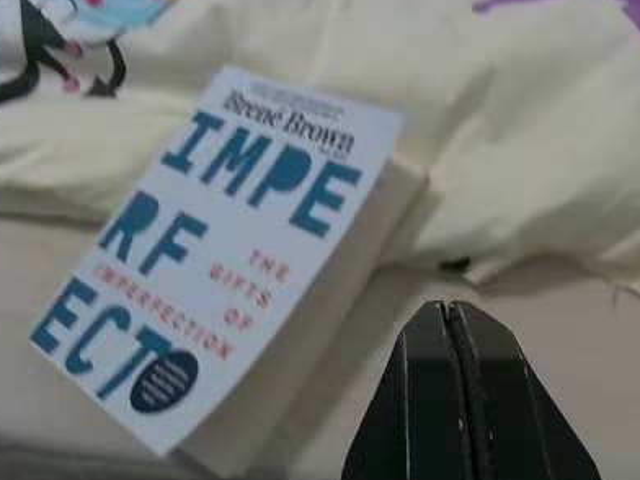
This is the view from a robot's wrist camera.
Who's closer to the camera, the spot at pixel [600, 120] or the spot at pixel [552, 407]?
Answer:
The spot at pixel [552, 407] is closer to the camera.
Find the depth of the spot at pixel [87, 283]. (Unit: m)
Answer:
0.367 metres.
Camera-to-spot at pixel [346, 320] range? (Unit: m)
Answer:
0.364 metres from the camera.
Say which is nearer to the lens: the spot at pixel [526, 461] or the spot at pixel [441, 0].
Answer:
The spot at pixel [526, 461] is closer to the camera.
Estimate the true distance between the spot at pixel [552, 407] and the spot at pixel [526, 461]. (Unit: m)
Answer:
I'd say 0.010 metres.
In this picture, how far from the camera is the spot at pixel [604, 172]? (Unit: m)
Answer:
About 0.337 metres.
